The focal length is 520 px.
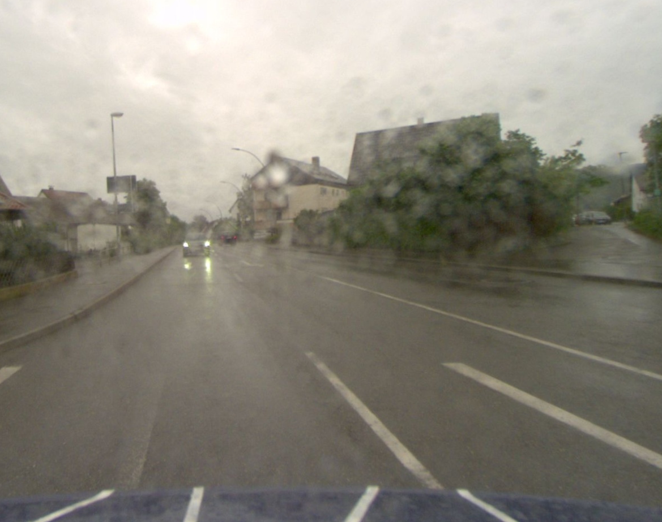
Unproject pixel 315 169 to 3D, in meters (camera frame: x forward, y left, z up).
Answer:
(72.20, 2.84, 12.64)

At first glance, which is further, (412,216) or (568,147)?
(568,147)

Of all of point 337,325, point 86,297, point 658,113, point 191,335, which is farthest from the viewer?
point 658,113

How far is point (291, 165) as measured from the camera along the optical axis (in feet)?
226

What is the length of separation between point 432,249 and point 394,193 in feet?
12.6

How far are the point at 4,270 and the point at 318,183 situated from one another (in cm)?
5909

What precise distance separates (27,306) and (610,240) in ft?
74.2

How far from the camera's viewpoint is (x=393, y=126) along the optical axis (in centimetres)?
4269

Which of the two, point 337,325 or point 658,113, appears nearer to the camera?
point 337,325

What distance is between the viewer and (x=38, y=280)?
1177 centimetres

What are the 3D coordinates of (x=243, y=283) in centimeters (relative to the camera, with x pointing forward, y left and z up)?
(1521, 270, -69)

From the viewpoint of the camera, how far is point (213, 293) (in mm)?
12928

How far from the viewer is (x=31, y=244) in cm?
1201

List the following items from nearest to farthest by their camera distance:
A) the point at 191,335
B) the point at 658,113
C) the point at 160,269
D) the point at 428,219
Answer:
the point at 191,335, the point at 160,269, the point at 428,219, the point at 658,113

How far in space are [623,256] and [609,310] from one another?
9.28m

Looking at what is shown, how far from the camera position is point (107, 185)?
82.9 ft

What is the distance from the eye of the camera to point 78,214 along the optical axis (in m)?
35.7

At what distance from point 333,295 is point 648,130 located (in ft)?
78.2

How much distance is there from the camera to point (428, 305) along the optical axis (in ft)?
36.4

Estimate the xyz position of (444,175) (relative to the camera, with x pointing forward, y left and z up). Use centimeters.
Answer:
(2279, -426, 357)

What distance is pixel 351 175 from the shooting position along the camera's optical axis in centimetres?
4022

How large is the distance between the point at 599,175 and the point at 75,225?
3777 centimetres

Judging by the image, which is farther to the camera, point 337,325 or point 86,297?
point 86,297
